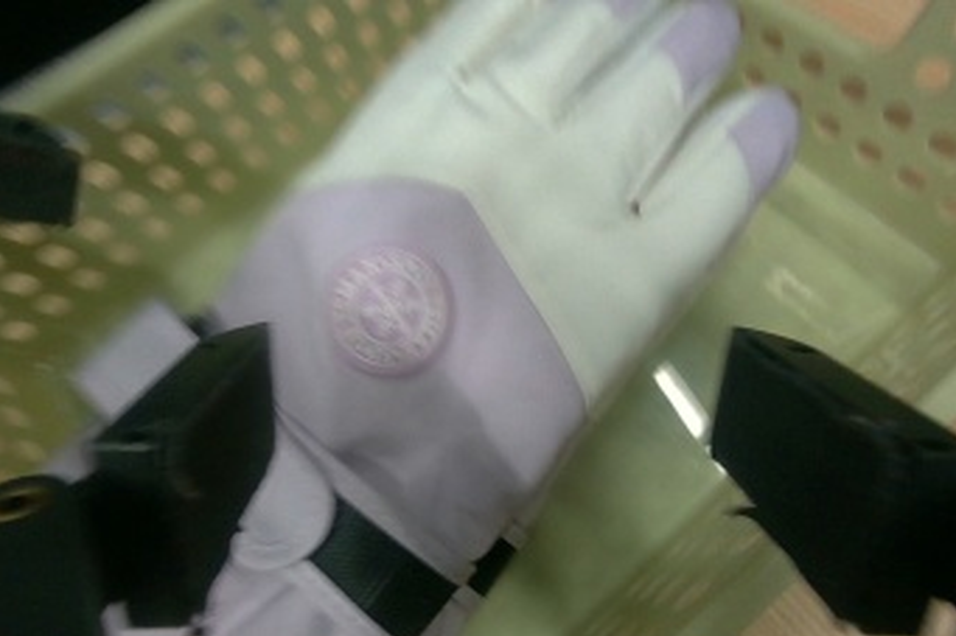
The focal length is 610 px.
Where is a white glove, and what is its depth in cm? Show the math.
Pixel: (497, 239)
Endpoints: (293, 197), (581, 425)
Span in the image = sqrt((581 - 293)**2 + (425 - 197)**2) = 367 px
True span ~ 8.5 cm
Distance from the camera = focal length * true span / span in the image = 610 * 8.5 / 367 = 14.1 cm
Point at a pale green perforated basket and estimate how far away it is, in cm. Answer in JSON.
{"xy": [200, 102], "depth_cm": 20.2}
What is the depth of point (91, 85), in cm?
17.6
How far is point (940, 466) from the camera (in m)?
0.060
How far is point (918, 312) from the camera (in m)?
0.185
